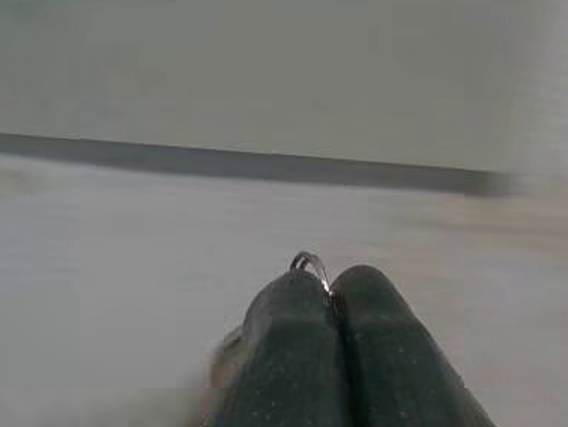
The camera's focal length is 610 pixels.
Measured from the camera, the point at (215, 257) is 10.6 in away.
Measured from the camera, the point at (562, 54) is 8.4 in away.
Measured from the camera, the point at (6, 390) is 12.7 in away.
